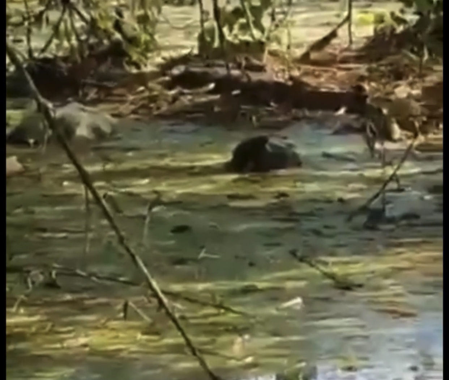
viewer distance to the bare twig @ <121, 282>: 3.49 m
the dead branch in water @ <386, 181> distance from viewpoint: 3.55 m
the bare twig @ <121, 282> → the dead branch in water @ <386, 181> length: 0.79 m
